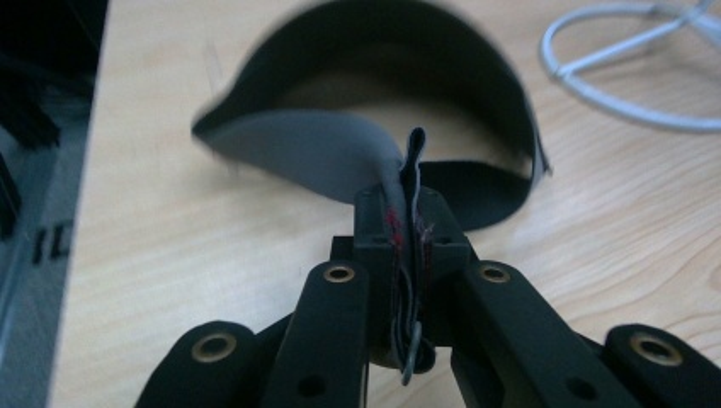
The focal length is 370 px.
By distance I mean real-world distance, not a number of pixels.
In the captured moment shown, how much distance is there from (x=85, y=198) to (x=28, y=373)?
82.8cm

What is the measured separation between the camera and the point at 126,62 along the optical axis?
10.84 inches

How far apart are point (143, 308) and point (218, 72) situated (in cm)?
17.3

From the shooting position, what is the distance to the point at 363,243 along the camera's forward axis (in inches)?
3.18

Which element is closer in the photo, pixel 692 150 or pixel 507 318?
pixel 507 318

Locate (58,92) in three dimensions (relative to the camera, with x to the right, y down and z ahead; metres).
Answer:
(-0.976, -0.362, 1.182)

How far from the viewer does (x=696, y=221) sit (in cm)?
16.3

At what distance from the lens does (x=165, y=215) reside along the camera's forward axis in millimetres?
183

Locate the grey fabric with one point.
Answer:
(405, 181)

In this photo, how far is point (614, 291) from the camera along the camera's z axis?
0.15m

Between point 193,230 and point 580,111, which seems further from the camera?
point 580,111

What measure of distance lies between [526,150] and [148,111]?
0.23 metres

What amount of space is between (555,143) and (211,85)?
21.7cm

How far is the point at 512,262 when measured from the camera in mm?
156

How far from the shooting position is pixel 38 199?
1.01 metres

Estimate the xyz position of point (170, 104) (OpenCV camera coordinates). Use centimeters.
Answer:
(-12.3, -6.5, 23.9)

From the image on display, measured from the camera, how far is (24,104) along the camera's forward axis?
3.464 ft

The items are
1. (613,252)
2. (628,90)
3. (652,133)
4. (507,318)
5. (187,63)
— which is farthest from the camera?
(187,63)
